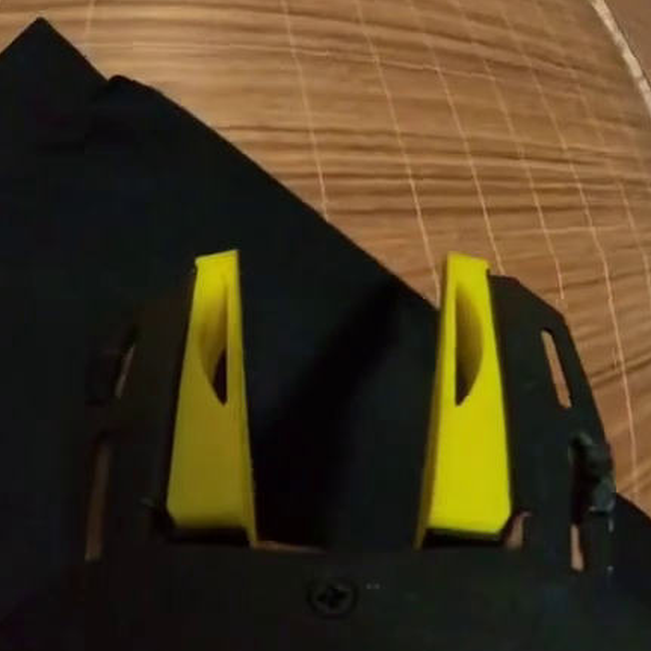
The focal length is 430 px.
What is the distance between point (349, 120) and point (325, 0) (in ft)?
0.458

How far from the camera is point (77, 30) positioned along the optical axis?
0.245 metres

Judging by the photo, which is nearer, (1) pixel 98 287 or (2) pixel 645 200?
(1) pixel 98 287

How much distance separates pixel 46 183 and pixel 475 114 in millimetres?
365

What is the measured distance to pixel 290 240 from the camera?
27.2 cm

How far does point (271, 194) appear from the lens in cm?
27.1

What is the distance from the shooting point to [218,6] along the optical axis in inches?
11.30

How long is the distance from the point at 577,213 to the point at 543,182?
0.054 metres

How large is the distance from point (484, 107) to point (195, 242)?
1.002 ft

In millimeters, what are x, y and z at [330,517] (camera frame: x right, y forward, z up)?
(3, 262, -123)

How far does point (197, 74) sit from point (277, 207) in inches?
4.98

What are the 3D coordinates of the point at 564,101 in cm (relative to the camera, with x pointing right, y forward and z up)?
(28.5, 41.0, 25.5)

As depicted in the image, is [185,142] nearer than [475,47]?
Yes

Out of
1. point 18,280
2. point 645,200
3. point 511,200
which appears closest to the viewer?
point 18,280

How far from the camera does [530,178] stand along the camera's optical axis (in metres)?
0.368

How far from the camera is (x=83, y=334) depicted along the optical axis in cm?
22.3

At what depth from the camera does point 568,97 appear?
0.415m

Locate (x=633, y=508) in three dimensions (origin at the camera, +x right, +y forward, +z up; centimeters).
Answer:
(31.8, 36.0, -20.3)

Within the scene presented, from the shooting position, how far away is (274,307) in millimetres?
264

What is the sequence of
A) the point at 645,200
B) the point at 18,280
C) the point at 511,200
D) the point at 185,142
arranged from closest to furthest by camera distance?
1. the point at 18,280
2. the point at 185,142
3. the point at 511,200
4. the point at 645,200

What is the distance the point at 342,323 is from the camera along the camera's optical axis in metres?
0.278

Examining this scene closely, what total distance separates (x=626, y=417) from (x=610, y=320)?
102 mm
